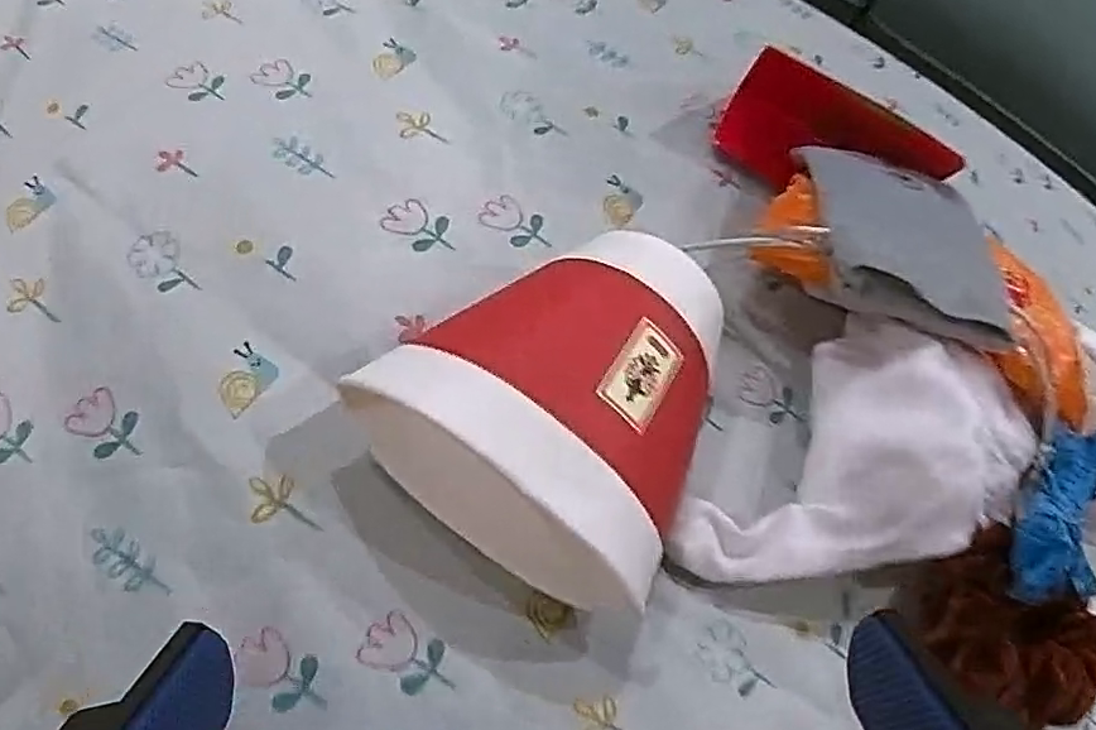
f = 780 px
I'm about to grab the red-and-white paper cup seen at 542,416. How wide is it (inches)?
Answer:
Best guess: 3.1 inches.
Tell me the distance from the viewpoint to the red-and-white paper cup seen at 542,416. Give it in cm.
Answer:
17.1 centimetres from the camera.
